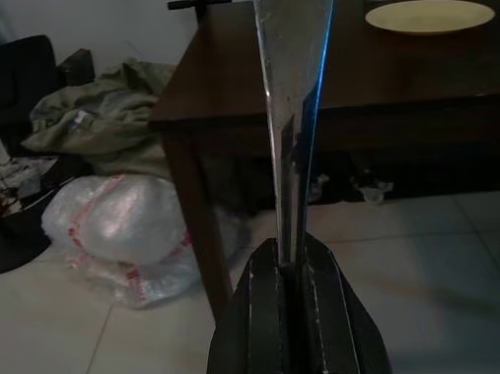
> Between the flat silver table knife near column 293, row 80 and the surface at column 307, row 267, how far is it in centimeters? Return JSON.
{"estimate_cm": 4.0}
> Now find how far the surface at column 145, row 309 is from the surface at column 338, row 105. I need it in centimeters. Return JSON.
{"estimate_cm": 82.1}
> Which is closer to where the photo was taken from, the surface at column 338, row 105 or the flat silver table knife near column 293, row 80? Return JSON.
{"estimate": "flat silver table knife near column 293, row 80"}
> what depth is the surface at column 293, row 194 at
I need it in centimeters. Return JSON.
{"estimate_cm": 8.3}
